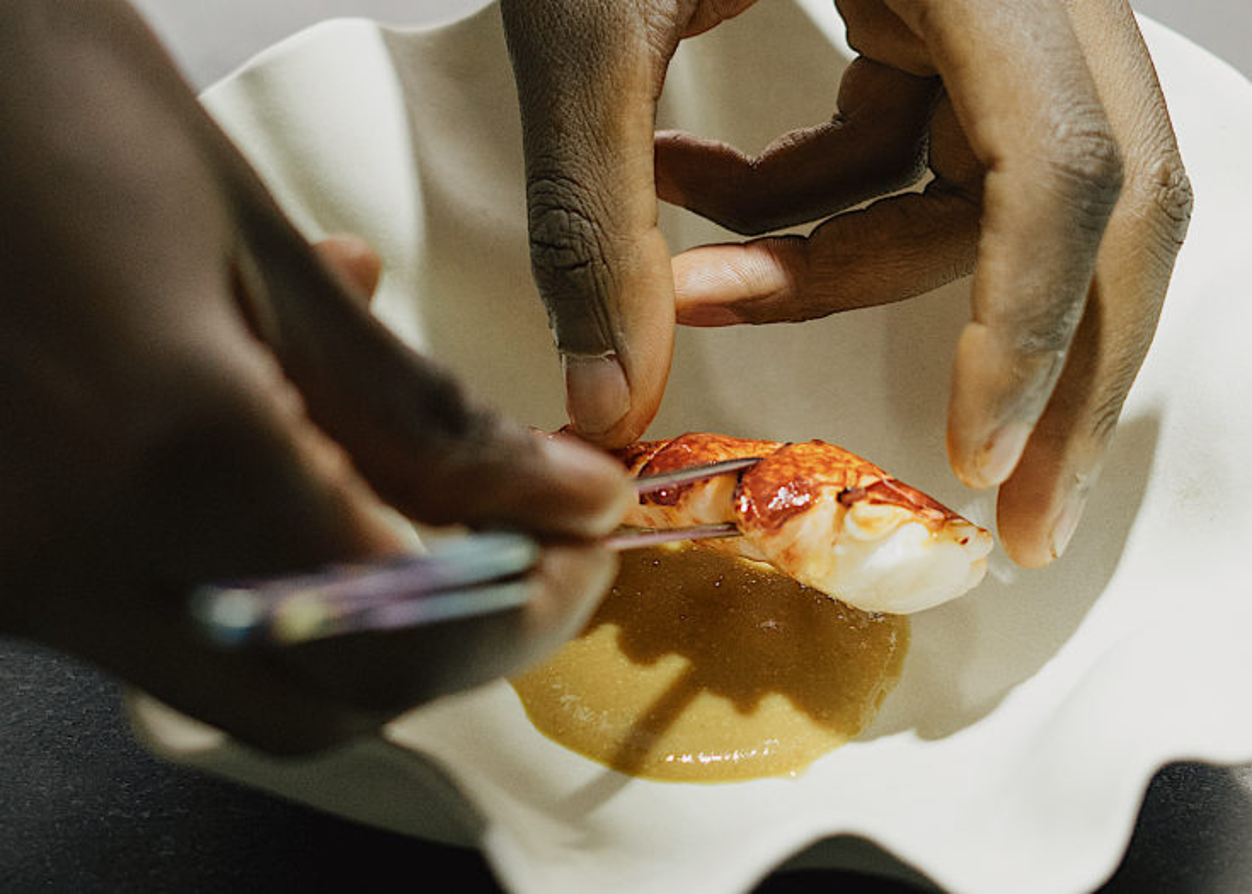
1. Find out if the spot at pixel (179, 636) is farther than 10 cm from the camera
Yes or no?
Yes.
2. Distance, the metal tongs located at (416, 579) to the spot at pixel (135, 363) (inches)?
2.0
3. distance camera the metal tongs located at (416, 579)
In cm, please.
22.7
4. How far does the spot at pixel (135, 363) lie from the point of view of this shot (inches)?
8.8
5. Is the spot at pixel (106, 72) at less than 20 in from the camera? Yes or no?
Yes.
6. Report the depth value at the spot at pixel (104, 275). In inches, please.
8.9
